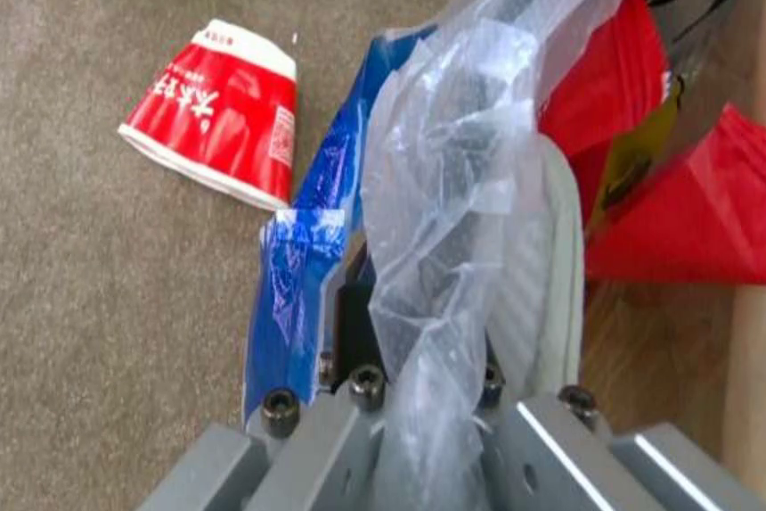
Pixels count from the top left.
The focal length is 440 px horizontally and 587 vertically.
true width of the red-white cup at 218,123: 5.2 inches
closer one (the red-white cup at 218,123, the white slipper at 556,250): the white slipper
